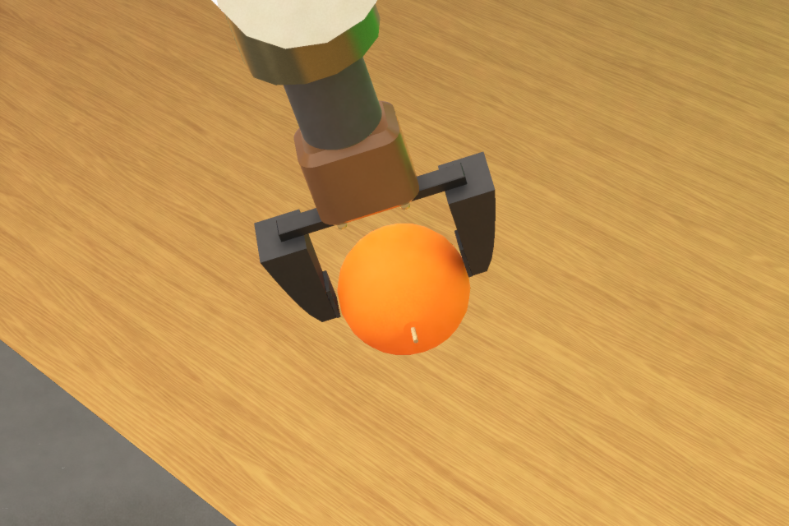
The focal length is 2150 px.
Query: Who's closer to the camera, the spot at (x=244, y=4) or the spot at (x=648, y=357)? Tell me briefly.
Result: That's the spot at (x=244, y=4).
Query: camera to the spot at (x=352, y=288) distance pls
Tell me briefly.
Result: About 113.6 cm.
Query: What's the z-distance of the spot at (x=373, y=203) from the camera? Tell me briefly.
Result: Maybe 108.8 cm.
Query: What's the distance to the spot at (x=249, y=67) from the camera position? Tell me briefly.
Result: 103.2 cm.
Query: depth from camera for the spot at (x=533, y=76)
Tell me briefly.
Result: Its depth is about 402.8 cm.
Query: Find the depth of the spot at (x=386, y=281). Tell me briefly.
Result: About 112.5 cm from the camera.
